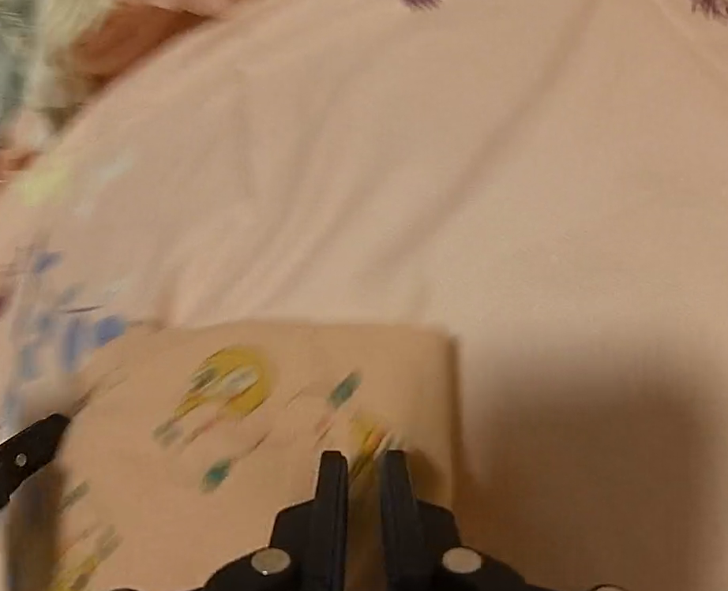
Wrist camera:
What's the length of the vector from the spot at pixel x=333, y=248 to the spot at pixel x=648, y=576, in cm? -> About 15.9 centimeters
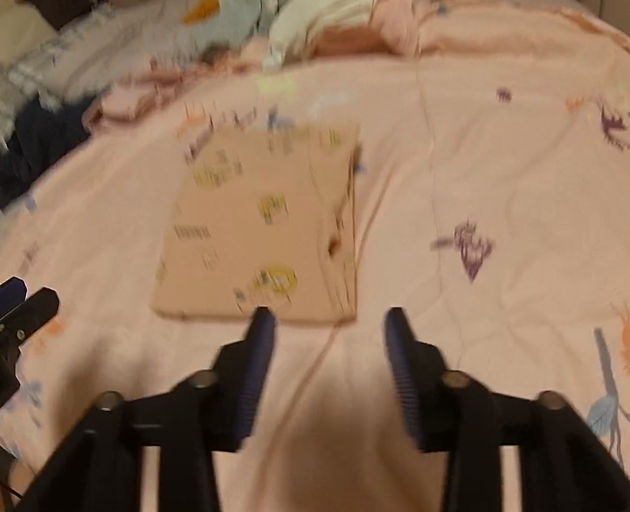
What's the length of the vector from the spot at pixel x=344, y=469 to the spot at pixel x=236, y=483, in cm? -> About 7.2 centimeters
